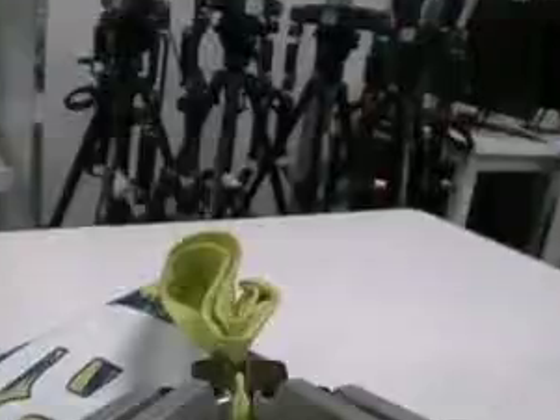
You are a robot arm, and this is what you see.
Need the closer of point (149, 80) and point (404, 190) to the camera. Answer in a sentence. -> Pretty sure it's point (149, 80).
Need the closer of point (501, 268) and point (75, 301) to the camera. Answer in a sentence. -> Pretty sure it's point (75, 301).
Need the closer of point (482, 19) and point (118, 290) to the camera. Answer in a sentence. -> Pretty sure it's point (118, 290).
Point (557, 10) — depth? Round it. Answer in a sentence. -> I'd say 176 cm.
